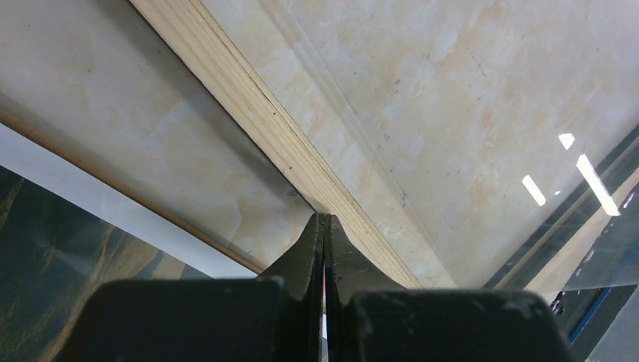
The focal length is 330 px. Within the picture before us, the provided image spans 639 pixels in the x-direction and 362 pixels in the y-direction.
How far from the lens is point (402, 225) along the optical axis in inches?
7.79

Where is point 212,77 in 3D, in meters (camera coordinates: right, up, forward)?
(-0.044, 0.041, 0.128)

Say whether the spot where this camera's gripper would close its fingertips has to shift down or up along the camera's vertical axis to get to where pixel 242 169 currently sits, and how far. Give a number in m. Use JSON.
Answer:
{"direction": "up", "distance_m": 0.025}

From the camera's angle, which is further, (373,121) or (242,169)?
(373,121)

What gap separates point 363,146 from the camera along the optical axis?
170 millimetres

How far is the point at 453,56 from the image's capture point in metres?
0.177

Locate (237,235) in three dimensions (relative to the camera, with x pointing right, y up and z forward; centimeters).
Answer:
(-4.1, -2.6, 15.4)

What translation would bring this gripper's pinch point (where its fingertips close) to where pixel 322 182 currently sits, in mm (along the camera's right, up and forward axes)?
(-1, 19, 8)

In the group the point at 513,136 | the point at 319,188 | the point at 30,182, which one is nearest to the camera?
the point at 30,182

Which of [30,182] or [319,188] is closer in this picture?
[30,182]

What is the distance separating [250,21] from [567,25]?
0.202 metres

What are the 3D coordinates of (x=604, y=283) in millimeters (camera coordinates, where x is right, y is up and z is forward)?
(289, -106, 332)

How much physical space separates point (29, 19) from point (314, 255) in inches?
4.66

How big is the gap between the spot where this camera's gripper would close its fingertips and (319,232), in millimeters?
31

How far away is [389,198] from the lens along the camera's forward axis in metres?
0.188

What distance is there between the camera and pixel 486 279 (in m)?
0.250

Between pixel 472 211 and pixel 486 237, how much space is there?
0.030 metres

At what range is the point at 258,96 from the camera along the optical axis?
0.135 m

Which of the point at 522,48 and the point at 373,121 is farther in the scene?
the point at 522,48

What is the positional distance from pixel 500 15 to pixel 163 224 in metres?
0.206

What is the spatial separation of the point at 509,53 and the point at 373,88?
0.315 ft

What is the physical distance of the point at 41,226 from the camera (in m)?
0.118

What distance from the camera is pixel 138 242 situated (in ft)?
0.439

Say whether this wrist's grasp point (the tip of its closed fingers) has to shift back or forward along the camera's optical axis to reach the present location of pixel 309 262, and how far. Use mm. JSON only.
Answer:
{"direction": "back", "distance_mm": 59}

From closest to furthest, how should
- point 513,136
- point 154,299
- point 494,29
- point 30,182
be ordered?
point 154,299 < point 30,182 < point 494,29 < point 513,136

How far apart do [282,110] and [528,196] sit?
0.201 m

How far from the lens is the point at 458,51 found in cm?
17.7
